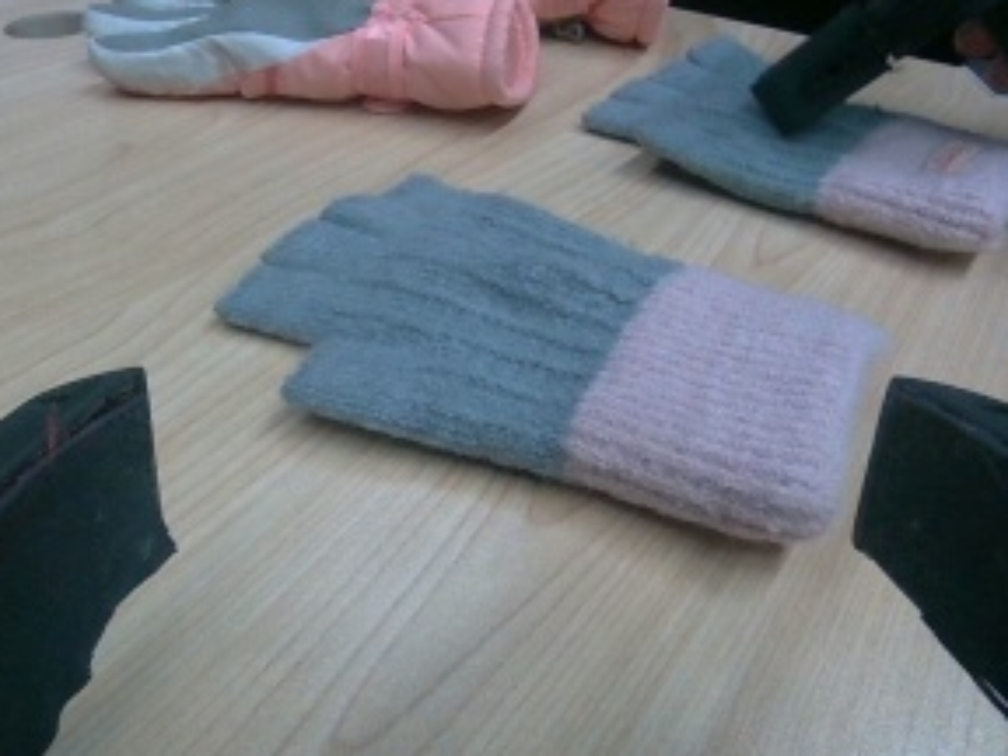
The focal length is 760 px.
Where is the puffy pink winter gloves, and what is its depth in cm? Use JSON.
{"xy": [393, 26], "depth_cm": 29.8}
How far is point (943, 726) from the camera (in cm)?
12.7
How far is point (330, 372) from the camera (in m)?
0.179
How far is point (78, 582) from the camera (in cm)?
7.7
